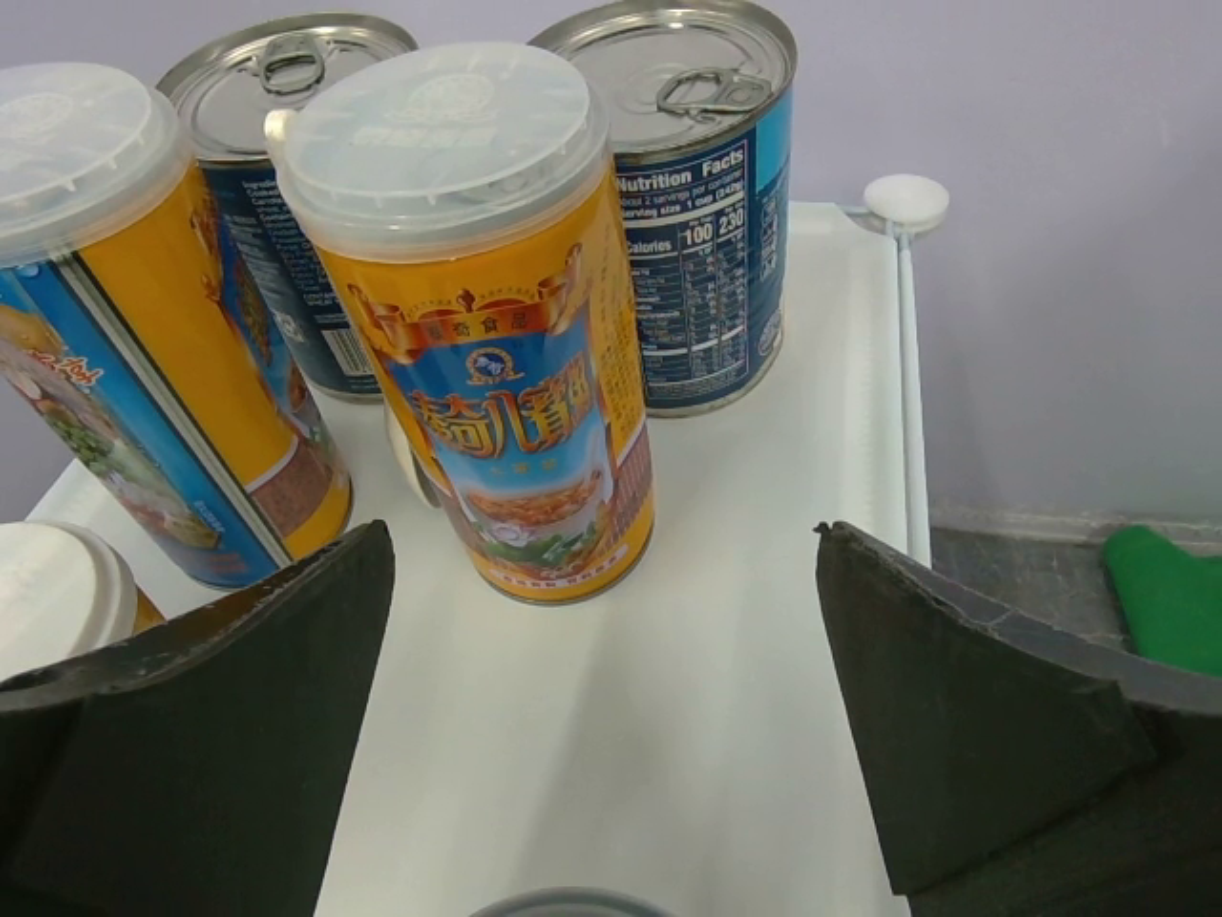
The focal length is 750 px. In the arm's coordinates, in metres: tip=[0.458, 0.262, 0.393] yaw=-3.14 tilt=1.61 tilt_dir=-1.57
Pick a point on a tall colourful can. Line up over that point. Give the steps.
Tall colourful can: pixel (455, 201)
Spot straight below the gripper: (630, 704)
Error right in the image ≈ -0.019 m
Error up in the image ≈ 0.034 m
Image right, in the arm's axes = (cos(yaw), sin(yaw)) = (cos(-3.14), sin(-3.14)) = (-1.000, -0.002)
Image up, in the arm's axes = (-sin(yaw), cos(yaw)) = (0.002, -1.000)
Move = error right × image right + error up × image up = -0.019 × (-1.000, -0.002) + 0.034 × (0.002, -1.000) = (0.019, -0.034) m
Target = tip + move = (0.458, 0.262) + (0.019, -0.034) = (0.477, 0.228) m
Distance to move = √(0.019² + (-0.034)²) = 0.039 m
Lined up already (within 0.02 m)? 0.039 ≥ 0.02, so no
